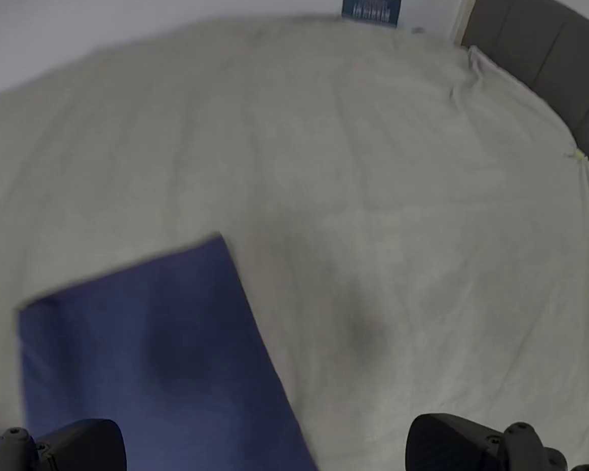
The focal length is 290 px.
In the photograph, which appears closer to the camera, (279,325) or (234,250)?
(279,325)

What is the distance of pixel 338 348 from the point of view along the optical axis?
0.170m

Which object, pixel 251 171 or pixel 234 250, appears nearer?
pixel 234 250

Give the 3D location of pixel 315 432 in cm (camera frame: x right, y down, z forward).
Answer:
(1.5, 11.2, 14.0)

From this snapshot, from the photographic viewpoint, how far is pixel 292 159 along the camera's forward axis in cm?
26.4

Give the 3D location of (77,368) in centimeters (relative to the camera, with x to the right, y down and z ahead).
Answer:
(-14.2, 8.2, 13.7)

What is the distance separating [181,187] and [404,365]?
22.3 centimetres

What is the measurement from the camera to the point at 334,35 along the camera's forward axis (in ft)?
1.710

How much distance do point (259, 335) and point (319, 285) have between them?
53 mm

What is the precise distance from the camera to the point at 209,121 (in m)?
0.297

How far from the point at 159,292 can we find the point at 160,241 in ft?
0.154

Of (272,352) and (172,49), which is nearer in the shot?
(272,352)

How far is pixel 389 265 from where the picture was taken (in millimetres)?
207

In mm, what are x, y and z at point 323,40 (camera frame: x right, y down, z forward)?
(63, -387, 492)

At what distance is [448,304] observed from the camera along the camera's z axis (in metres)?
0.193

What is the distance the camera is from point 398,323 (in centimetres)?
18.2

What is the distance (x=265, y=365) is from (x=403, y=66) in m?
0.523

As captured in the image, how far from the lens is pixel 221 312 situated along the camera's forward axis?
171 millimetres

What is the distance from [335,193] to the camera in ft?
0.797

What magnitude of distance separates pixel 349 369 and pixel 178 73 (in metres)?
0.452

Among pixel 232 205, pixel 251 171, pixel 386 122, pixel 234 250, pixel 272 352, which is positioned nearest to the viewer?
pixel 272 352

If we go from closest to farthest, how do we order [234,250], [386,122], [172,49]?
[234,250] → [386,122] → [172,49]

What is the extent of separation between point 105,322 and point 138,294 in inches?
1.18
